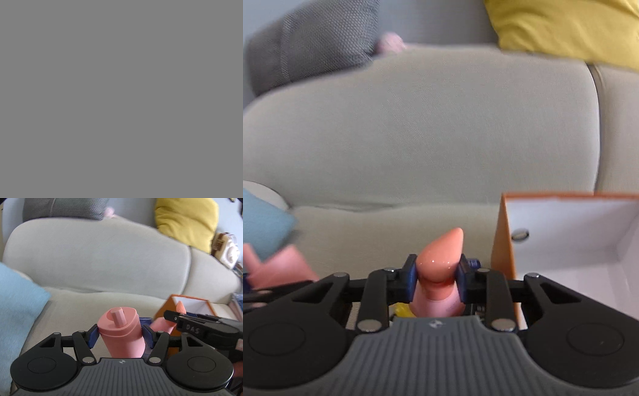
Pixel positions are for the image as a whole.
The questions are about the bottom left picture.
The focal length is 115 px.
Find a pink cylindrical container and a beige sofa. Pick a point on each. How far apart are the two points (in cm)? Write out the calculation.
Pink cylindrical container: pixel (121, 332), depth: about 11.8 cm
Beige sofa: pixel (98, 258), depth: about 39.5 cm
Offset across the image: about 20.6 cm
Depth offset = 39.5 - 11.8 = 27.7 cm
Distance = sqrt(offset across the image^2 + depth offset^2) = sqrt(20.6^2 + 27.7^2) = 34.5 cm
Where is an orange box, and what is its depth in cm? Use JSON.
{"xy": [208, 304], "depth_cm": 35.2}
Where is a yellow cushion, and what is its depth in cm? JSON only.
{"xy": [185, 220], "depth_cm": 39.9}
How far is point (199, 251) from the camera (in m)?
0.489
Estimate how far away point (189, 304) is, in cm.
34.0
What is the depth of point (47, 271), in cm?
36.9
